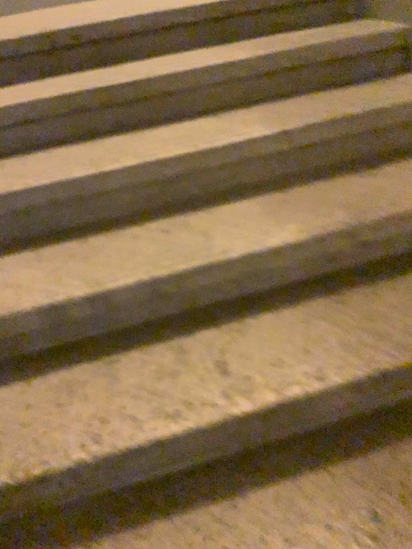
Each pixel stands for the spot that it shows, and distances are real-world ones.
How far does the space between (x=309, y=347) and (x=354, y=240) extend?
0.36 meters

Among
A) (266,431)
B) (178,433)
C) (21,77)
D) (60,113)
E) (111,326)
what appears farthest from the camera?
(21,77)

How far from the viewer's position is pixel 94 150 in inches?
55.2

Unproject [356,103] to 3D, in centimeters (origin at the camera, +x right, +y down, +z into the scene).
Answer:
(47, -52, 146)

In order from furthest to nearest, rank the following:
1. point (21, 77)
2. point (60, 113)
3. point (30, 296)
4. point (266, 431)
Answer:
point (21, 77)
point (60, 113)
point (30, 296)
point (266, 431)

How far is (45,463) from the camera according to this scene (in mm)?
868

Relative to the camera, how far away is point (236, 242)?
3.77 ft

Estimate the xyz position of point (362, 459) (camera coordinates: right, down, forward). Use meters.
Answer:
(0.32, 0.39, 0.95)

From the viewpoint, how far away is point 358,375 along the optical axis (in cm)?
96

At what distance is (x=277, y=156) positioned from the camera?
1.42 m

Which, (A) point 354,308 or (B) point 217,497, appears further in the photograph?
(A) point 354,308

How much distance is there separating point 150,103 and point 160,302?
76 cm

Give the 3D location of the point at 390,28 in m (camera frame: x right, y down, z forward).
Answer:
(0.65, -0.84, 1.62)

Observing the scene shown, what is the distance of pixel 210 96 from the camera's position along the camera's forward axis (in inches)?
62.4

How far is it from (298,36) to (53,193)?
1049 mm

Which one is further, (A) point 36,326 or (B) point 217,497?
(A) point 36,326

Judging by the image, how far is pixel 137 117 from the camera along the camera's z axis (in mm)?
1555

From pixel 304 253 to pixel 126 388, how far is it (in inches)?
21.9

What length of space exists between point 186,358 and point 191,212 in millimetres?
458

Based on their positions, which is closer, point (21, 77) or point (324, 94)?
point (324, 94)

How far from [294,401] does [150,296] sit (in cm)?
40

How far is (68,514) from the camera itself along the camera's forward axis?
0.94m

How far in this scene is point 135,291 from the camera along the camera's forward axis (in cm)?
108
